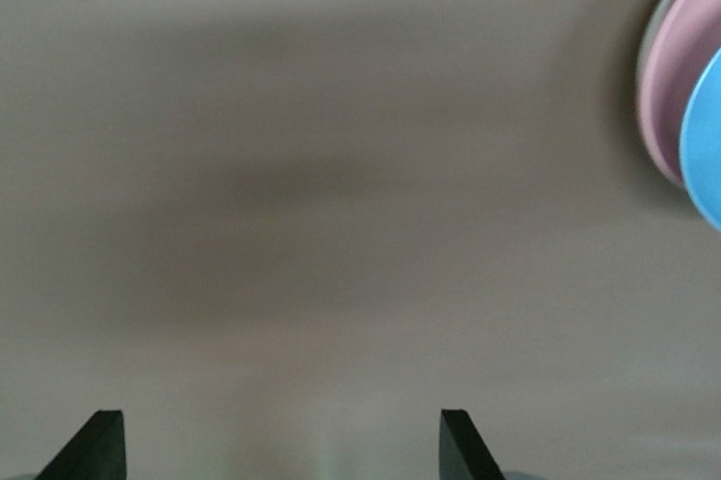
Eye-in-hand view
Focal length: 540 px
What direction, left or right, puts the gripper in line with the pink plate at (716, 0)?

right

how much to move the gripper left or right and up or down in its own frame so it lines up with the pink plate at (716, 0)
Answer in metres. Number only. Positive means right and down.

[0.302, -0.202]

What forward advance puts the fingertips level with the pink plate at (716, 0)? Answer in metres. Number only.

0.243

